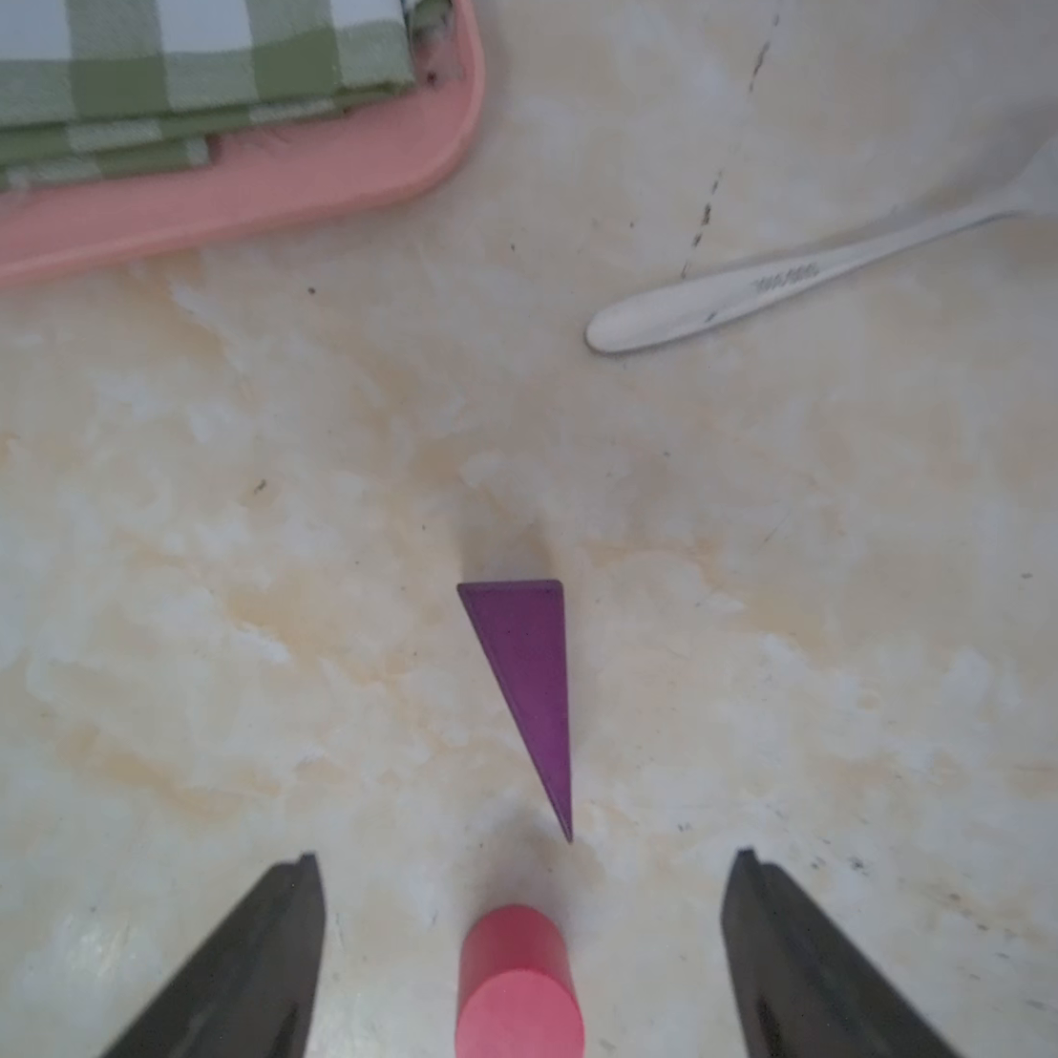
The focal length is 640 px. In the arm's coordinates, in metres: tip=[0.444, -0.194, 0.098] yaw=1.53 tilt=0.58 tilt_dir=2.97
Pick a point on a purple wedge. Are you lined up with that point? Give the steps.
Purple wedge: pixel (522, 685)
Going straight down, the gripper lands at: (478, 746)
Error right in the image ≈ 0.008 m
Error up in the image ≈ 0.019 m
Image right, in the arm's axes = (cos(yaw), sin(yaw)) = (cos(1.53), sin(1.53)) = (0.041, 0.999)
Image up, in the arm's axes = (-sin(yaw), cos(yaw)) = (-0.999, 0.041)
Move = error right · image right + error up · image up = 0.008 · (0.041, 0.999) + 0.019 · (-0.999, 0.041) = (-0.019, 0.009) m
Target = tip + move = (0.444, -0.194) + (-0.019, 0.009) = (0.425, -0.185) m
Length of the move = √((-0.019)² + 0.009²) = 0.021 m
Lined up (within 0.02 m)? 0.021 ≥ 0.02, so no
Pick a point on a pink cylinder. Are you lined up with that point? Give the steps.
Pink cylinder: pixel (518, 984)
Going straight down, the gripper lands at: (478, 746)
Error right in the image ≈ 0.007 m
Error up in the image ≈ -0.043 m
Image right, in the arm's axes = (cos(yaw), sin(yaw)) = (cos(1.53), sin(1.53)) = (0.041, 0.999)
Image up, in the arm's axes = (-sin(yaw), cos(yaw)) = (-0.999, 0.041)
Move = error right · image right + error up · image up = 0.007 · (0.041, 0.999) + (-0.043) · (-0.999, 0.041) = (0.043, 0.005) m
Target = tip + move = (0.444, -0.194) + (0.043, 0.005) = (0.487, -0.189) m
Length of the move = √(0.043² + 0.005²) = 0.043 m
Lined up (within 0.02 m)? 0.043 ≥ 0.02, so no
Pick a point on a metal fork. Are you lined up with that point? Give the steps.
Metal fork: pixel (856, 251)
Going straight down, the gripper lands at: (478, 746)
Error right in the image ≈ 0.111 m
Error up in the image ≈ 0.135 m
Image right, in the arm's axes = (cos(yaw), sin(yaw)) = (cos(1.53), sin(1.53)) = (0.041, 0.999)
Image up, in the arm's axes = (-sin(yaw), cos(yaw)) = (-0.999, 0.041)
Move = error right · image right + error up · image up = 0.111 · (0.041, 0.999) + 0.135 · (-0.999, 0.041) = (-0.130, 0.116) m
Target = tip + move = (0.444, -0.194) + (-0.130, 0.116) = (0.314, -0.078) m
Length of the move = √((-0.130)² + 0.116²) = 0.174 m
Lined up (within 0.02 m)? 0.174 ≥ 0.02, so no
